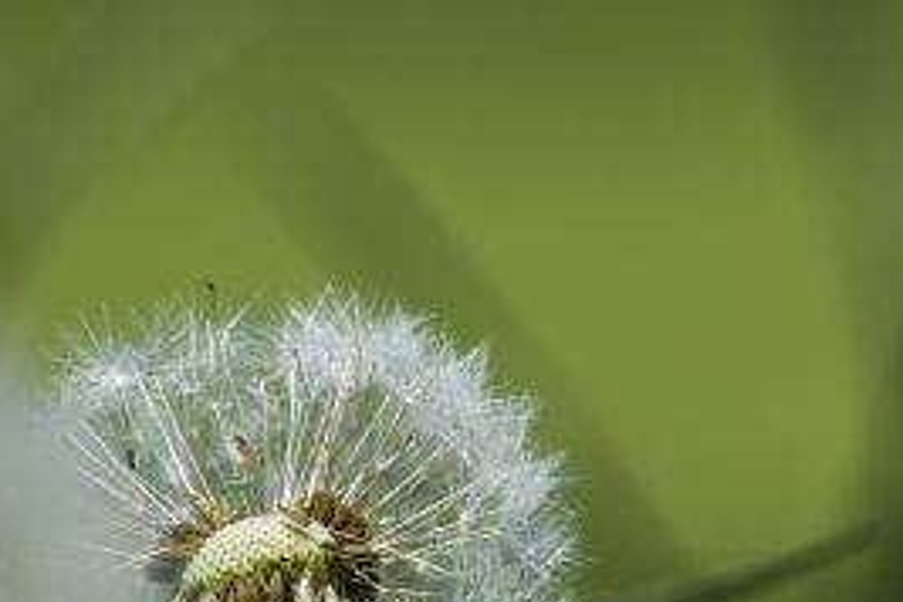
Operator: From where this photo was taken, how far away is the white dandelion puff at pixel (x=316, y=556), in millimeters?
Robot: Around 309 millimeters.
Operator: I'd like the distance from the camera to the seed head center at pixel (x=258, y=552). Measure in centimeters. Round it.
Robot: Around 31 centimeters.
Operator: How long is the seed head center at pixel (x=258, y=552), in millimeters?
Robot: About 11 millimeters, I think.
